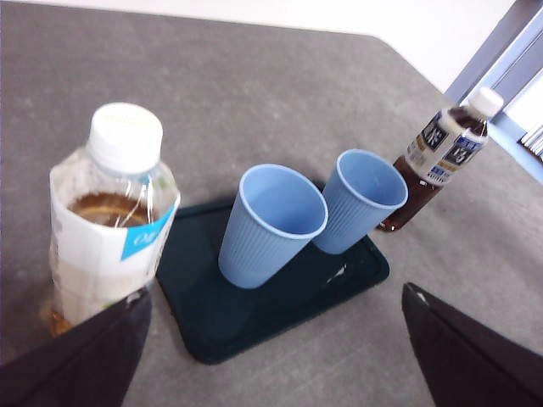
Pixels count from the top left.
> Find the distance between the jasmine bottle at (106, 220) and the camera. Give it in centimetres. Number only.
18.4
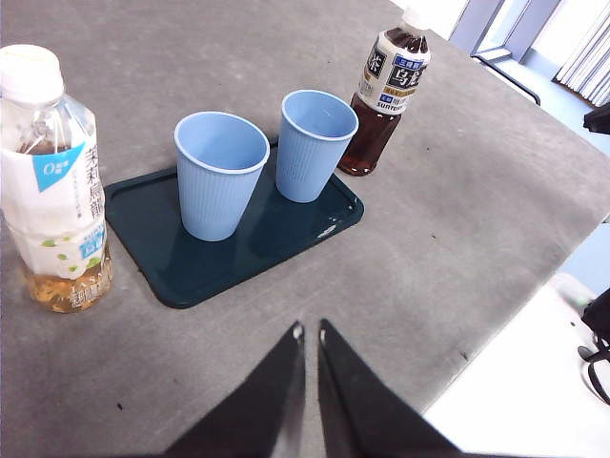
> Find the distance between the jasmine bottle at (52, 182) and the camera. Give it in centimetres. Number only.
25.5
